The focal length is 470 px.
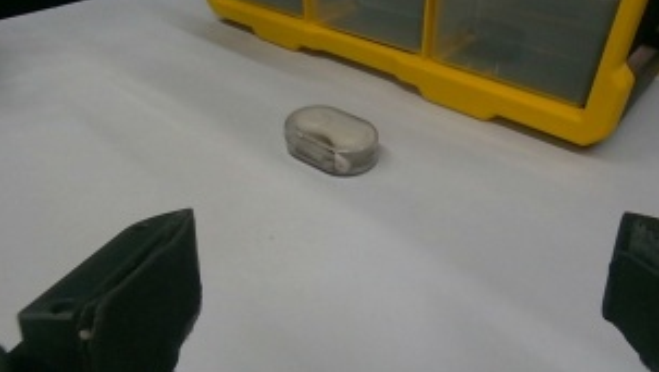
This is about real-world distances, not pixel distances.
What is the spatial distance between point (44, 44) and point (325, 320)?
1.402 feet

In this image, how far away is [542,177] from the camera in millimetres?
277

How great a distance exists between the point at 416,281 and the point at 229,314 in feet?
0.288

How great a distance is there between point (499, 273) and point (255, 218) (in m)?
0.131

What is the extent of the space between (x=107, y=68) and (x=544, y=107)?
35.7 centimetres

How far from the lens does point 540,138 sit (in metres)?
0.309

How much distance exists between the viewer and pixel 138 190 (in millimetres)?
287

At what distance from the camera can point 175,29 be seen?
19.35 inches

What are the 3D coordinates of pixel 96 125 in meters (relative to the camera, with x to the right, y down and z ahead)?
(-0.167, -0.043, 0.350)

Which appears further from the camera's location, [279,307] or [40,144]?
[40,144]

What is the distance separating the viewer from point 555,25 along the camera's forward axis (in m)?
0.273

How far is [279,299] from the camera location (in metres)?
0.218

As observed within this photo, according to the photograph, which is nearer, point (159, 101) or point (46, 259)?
point (46, 259)

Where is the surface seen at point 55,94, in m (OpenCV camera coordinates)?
(-0.219, -0.073, 0.391)

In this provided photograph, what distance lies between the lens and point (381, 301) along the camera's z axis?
214mm

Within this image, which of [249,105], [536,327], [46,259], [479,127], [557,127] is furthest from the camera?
[249,105]

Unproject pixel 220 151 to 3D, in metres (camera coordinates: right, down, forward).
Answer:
(-0.071, -0.023, 0.316)

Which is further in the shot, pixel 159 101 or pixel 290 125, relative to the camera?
pixel 159 101

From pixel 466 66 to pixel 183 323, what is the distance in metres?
0.296

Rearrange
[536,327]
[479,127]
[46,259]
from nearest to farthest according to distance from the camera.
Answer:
[536,327] < [46,259] < [479,127]

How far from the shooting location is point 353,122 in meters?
0.300

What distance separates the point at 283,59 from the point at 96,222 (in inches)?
8.75

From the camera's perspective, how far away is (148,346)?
72 mm
